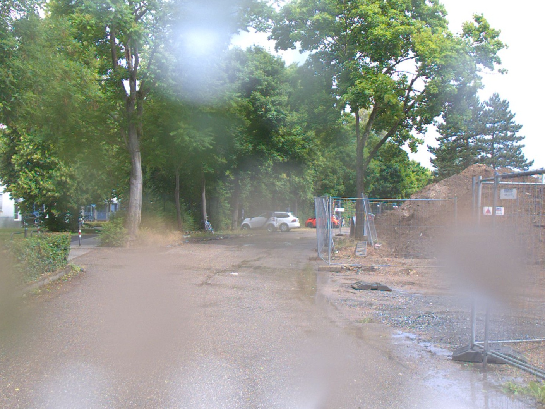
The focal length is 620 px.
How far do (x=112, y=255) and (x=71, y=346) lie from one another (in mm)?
15812

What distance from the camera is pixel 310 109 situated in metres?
29.2

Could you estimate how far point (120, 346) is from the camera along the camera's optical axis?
767cm

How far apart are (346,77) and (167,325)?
17.5 metres

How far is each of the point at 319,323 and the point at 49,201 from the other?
3126 cm

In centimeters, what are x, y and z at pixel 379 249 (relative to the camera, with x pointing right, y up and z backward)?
(400, -159, -2339)

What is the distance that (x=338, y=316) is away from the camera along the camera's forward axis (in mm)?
10317

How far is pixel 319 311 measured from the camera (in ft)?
35.4

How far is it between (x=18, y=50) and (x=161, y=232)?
20331mm

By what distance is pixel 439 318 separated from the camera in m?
10.3

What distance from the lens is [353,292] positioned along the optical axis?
13.5 meters

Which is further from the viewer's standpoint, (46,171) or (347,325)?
(46,171)

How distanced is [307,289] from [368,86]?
11.3 meters

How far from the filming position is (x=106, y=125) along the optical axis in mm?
23979

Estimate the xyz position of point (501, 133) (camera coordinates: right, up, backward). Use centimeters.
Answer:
(2934, 871, -8047)

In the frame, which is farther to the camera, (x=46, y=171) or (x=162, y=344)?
(x=46, y=171)

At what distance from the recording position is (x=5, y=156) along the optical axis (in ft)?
124

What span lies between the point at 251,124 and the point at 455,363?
29.3 metres

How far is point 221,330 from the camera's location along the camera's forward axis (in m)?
8.82

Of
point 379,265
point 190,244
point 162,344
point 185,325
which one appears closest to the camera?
point 162,344

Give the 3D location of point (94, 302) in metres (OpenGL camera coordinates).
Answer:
(-3.18, -1.67, -11.13)

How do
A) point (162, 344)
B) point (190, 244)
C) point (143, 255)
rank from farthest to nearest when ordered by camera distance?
point (190, 244), point (143, 255), point (162, 344)

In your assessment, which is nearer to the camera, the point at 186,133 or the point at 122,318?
the point at 122,318
